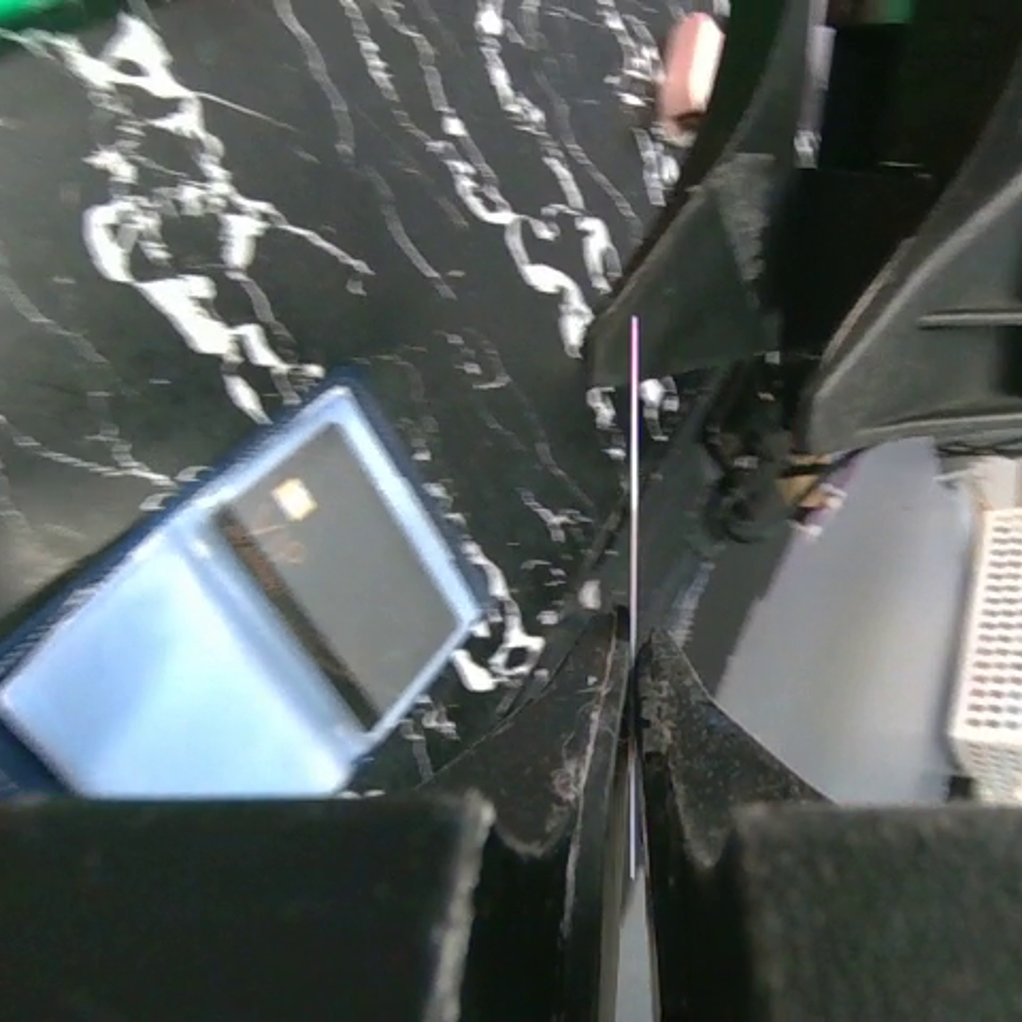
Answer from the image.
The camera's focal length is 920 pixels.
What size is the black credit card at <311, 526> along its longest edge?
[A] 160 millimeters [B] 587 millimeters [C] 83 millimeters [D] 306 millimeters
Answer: [C]
